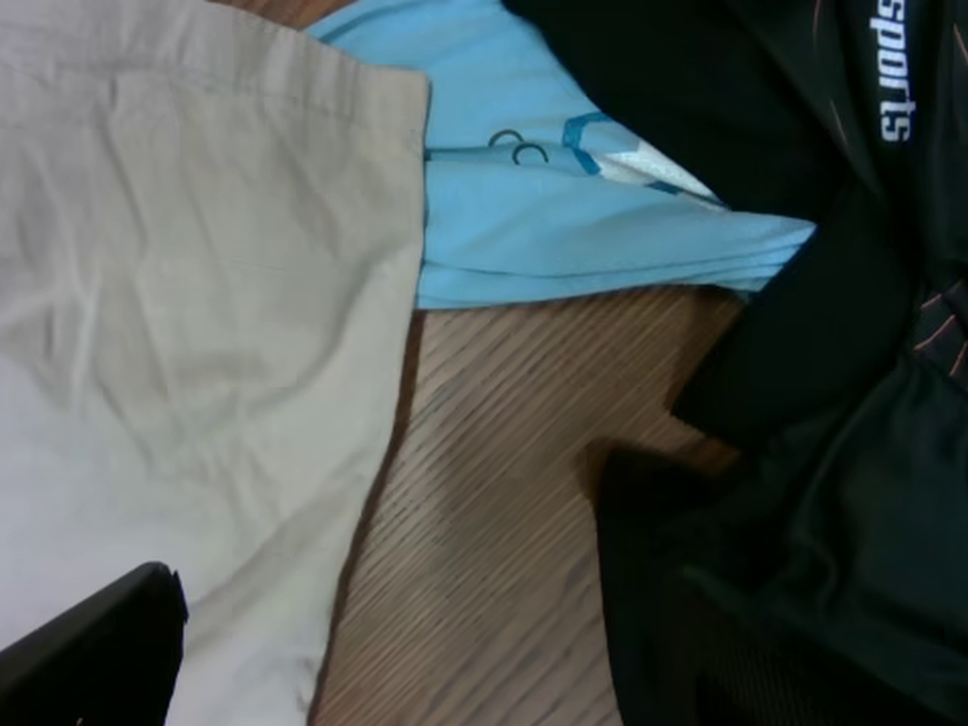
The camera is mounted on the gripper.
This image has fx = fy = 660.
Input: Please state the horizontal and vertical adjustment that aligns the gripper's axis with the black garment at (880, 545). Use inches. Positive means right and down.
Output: (7, 4)
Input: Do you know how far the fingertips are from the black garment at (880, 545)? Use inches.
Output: 9
